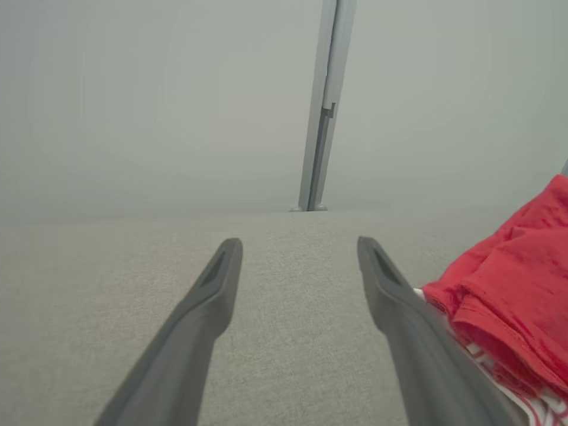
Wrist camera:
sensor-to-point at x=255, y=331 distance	8.9 inches
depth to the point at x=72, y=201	23.9 inches
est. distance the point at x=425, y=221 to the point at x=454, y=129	19.3 inches
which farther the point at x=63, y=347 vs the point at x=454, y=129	the point at x=454, y=129
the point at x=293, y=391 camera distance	7.2 inches
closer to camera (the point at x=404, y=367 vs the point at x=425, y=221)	the point at x=404, y=367
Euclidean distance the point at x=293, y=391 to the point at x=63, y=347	6.5 inches
